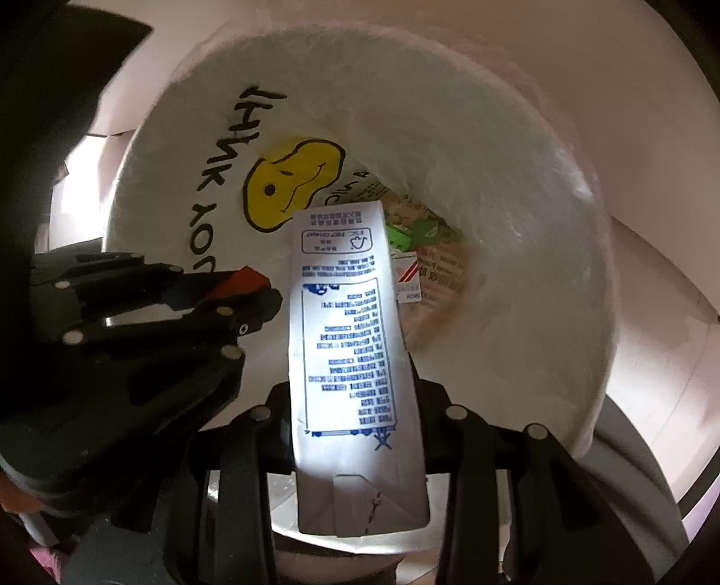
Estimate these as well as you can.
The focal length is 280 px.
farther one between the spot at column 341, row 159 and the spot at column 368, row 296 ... spot at column 341, row 159
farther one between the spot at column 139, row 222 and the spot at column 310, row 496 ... spot at column 139, row 222
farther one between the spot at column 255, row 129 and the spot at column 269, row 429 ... spot at column 255, row 129
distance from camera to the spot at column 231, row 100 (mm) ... 103
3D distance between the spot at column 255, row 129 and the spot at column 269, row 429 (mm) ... 154
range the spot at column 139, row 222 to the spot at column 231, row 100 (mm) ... 93
